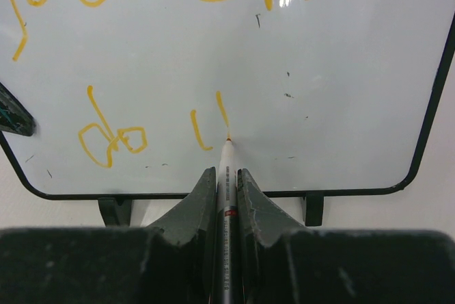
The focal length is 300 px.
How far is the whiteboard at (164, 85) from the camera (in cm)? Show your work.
Physical span ≈ 28.6 cm
Opposite edges: (4, 85), (432, 85)
Span in the image = 432 - 4 = 428 px
Depth = focal length * physical span / span in the image = 300 * 28.6 / 428 = 20.0 cm
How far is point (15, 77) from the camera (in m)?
0.199
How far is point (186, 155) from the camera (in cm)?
22.4
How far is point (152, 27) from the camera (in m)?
0.178
